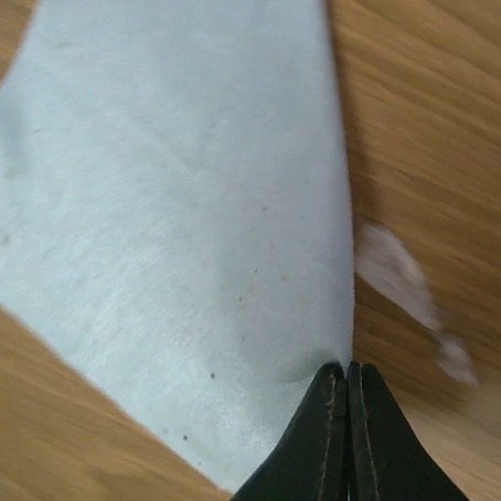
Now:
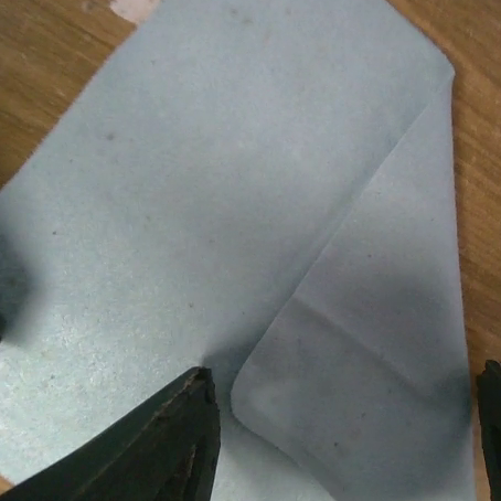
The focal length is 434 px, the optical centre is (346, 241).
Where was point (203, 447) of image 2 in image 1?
on the gripper
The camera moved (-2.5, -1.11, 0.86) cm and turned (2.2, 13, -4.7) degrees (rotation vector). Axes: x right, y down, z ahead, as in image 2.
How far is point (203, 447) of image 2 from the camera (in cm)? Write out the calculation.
In image 1: it moves with the camera, so can't triangulate
Depth by eye ≈ 9.1 cm
